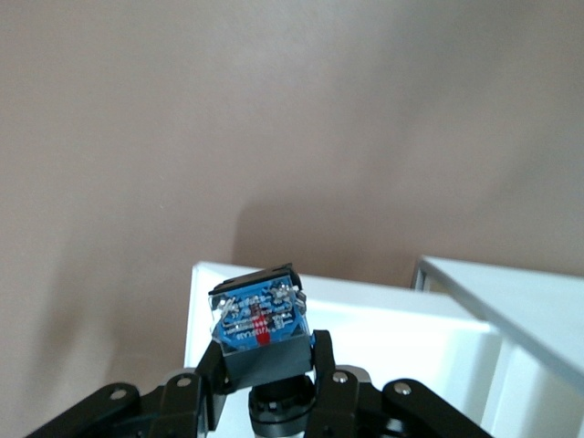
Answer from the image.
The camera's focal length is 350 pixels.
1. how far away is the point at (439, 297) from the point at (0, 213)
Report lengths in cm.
around 43.7 centimeters
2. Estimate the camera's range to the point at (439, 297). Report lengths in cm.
around 32.5 centimeters
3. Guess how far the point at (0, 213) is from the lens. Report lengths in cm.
around 35.1 centimeters
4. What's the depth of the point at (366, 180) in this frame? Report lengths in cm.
around 36.1 centimeters
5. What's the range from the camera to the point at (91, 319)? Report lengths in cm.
around 37.6 centimeters
